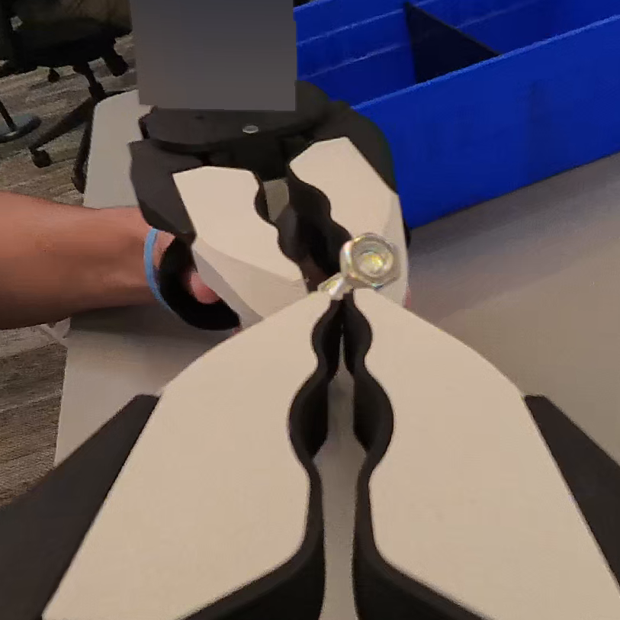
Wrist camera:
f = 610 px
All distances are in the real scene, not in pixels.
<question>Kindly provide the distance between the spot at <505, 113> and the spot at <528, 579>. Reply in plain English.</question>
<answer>The spot at <528, 579> lies at a distance from the spot at <505, 113> of about 36.7 cm.</answer>
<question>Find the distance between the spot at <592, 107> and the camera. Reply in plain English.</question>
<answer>The range from the camera to the spot at <592, 107> is 40.3 cm.</answer>
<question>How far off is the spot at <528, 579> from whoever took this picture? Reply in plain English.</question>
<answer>The z-distance from the camera to the spot at <528, 579> is 6.5 cm.</answer>
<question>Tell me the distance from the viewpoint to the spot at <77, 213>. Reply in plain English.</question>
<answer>The range from the camera to the spot at <77, 213> is 41.1 cm.</answer>
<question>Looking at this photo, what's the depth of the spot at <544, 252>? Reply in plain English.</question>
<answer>The spot at <544, 252> lies at roughly 37.8 cm from the camera.</answer>
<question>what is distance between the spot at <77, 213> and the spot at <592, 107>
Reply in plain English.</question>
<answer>The distance of the spot at <77, 213> from the spot at <592, 107> is about 34.4 cm.</answer>
